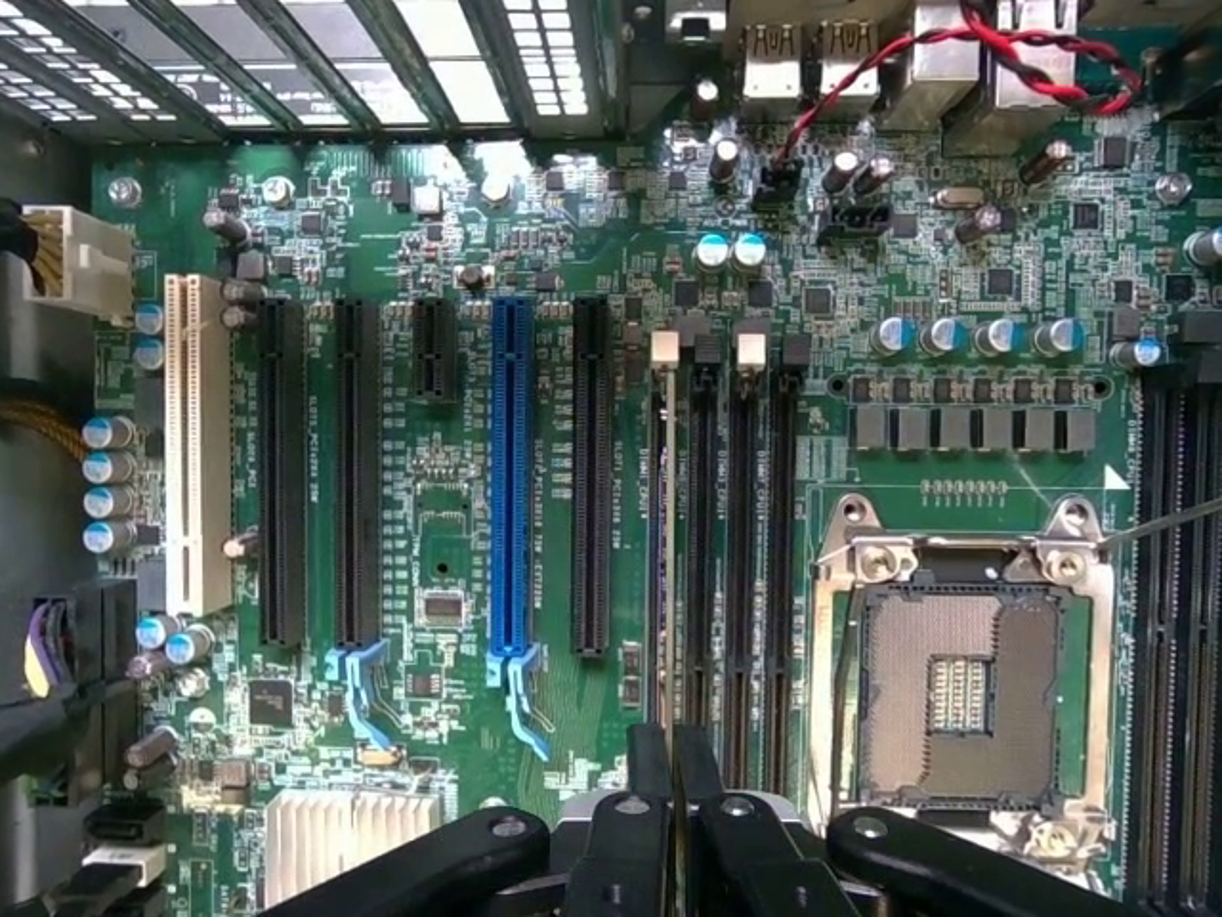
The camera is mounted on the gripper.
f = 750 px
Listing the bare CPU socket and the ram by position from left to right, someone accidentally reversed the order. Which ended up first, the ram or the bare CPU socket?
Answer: the bare CPU socket
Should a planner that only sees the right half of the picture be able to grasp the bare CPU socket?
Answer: yes
